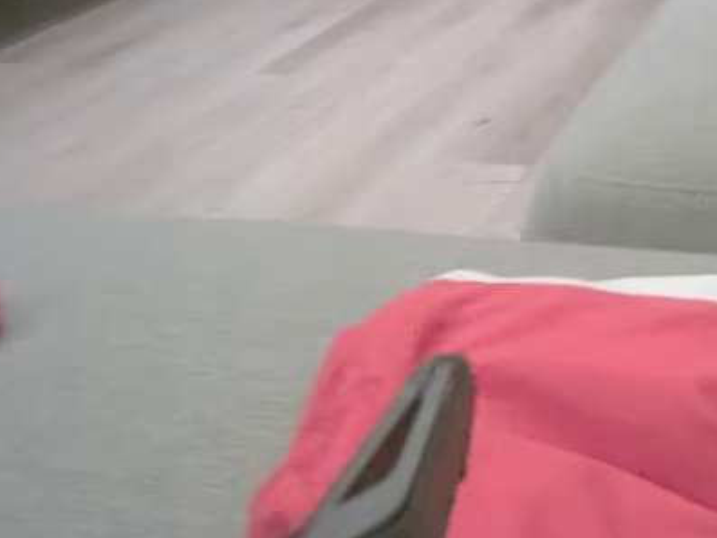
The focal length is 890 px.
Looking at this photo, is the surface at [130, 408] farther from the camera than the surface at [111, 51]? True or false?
False.
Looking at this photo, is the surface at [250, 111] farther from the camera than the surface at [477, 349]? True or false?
True.
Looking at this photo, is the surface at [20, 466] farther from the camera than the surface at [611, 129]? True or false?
False.
